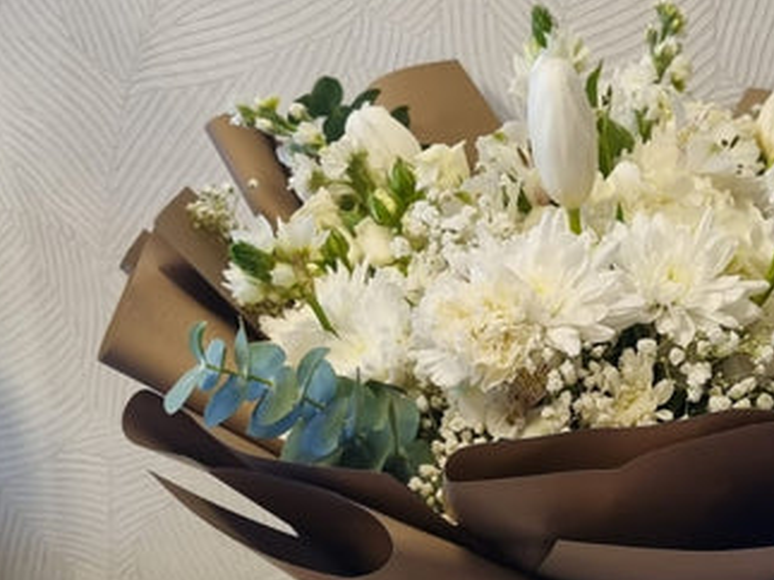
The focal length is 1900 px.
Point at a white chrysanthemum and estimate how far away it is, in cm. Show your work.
Position in the image: (518, 307)
Opposite edges: (420, 351), (609, 267)
Size in the image = √((609 − 420)² + (351 − 267)²) = 207 px
Real size ≈ 8.6 cm
Depth = focal length × real size / size in the image = 1900 × 8.6 / 207 = 78.9 cm
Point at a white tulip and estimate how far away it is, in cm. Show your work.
Position in the image: (561, 130)
Opposite edges: (547, 53), (573, 209)
Size in the image = √((573 − 547)² + (209 − 53)²) = 158 px
Real size ≈ 6.9 cm
Depth = focal length × real size / size in the image = 1900 × 6.9 / 158 = 83.0 cm
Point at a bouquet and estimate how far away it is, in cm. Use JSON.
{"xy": [600, 442], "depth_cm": 80.1}
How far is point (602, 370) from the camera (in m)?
0.833
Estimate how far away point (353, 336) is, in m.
0.847
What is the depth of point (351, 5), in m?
1.194
